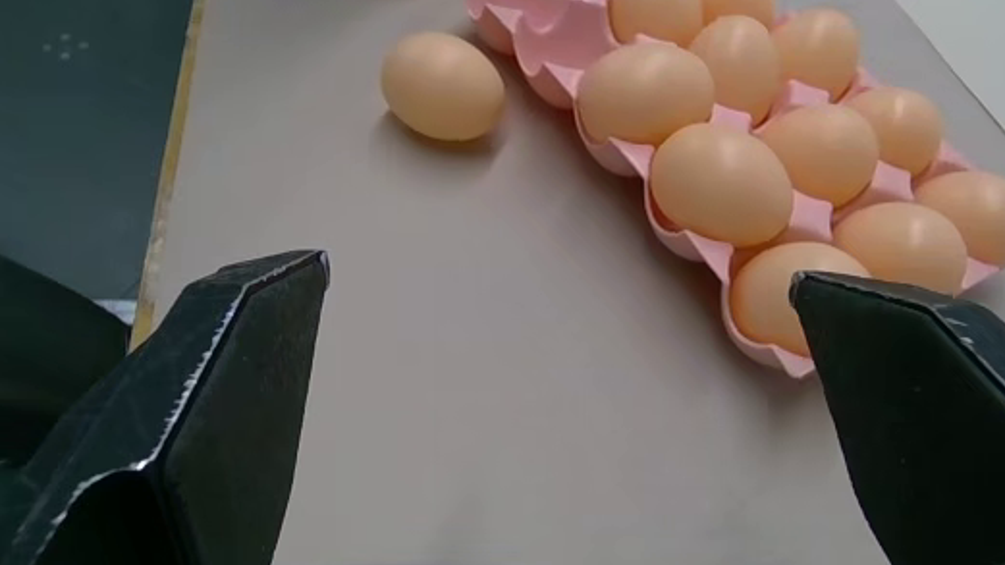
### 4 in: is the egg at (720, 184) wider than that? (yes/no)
no

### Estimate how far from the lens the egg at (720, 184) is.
roughly 24.5 cm

